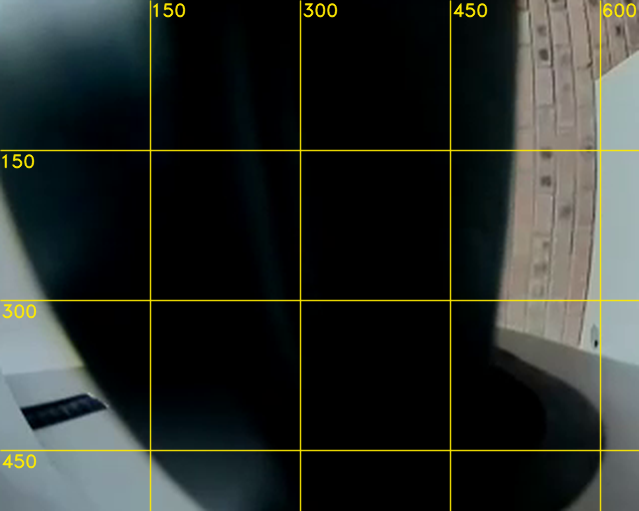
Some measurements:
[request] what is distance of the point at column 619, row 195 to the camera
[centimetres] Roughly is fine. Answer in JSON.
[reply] {"result_cm": 61}
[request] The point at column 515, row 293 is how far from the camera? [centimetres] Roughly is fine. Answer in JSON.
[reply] {"result_cm": 95}
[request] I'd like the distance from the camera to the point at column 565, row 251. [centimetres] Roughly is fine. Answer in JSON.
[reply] {"result_cm": 83}
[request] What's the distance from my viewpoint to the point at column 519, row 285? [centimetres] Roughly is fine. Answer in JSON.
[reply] {"result_cm": 93}
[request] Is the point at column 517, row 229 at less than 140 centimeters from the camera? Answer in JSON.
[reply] {"result": true}
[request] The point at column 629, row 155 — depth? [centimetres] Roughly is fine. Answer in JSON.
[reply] {"result_cm": 53}
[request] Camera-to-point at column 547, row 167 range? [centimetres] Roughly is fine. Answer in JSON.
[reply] {"result_cm": 79}
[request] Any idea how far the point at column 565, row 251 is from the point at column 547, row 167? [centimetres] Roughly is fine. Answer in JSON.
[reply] {"result_cm": 30}
